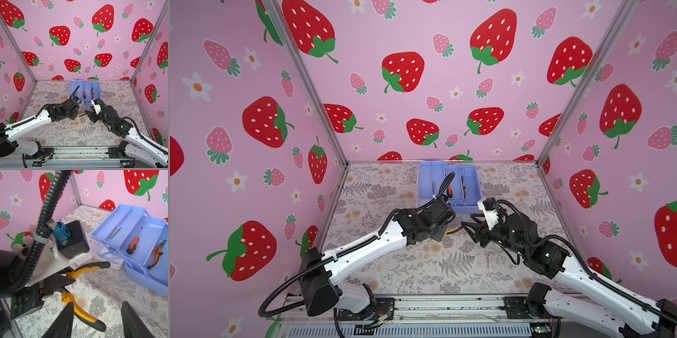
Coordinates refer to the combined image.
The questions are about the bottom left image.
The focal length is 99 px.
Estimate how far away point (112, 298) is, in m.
0.344
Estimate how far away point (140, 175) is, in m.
0.487
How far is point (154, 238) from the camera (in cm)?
37.4
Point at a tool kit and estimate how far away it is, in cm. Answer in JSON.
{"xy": [156, 284], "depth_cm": 27.9}
